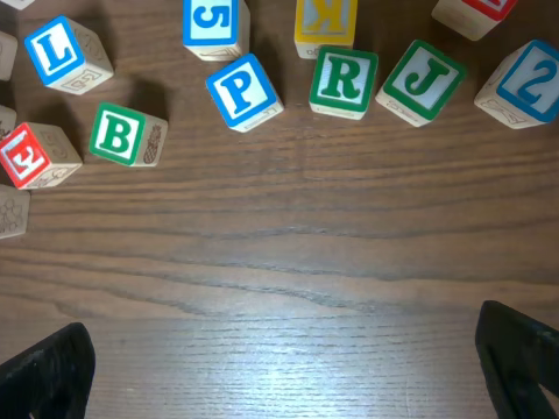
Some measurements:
is the cube @ <536, 80> on the gripper's right side
(yes/no)
Yes.
How far ahead along the tool axis is the cube @ <536, 80> from the TCP?
About 114 millimeters.
